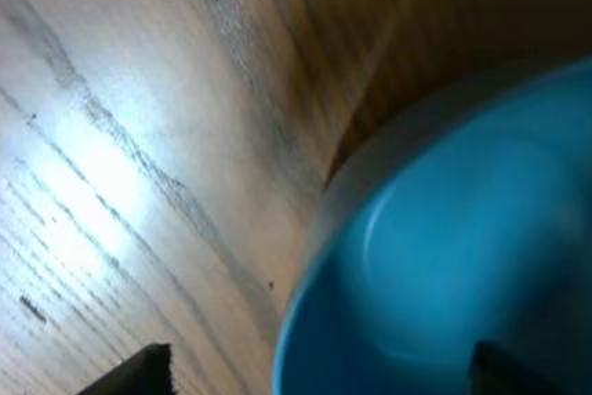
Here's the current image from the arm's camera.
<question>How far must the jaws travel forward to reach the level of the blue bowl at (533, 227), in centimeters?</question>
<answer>8 cm.</answer>
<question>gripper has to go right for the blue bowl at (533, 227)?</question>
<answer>yes</answer>
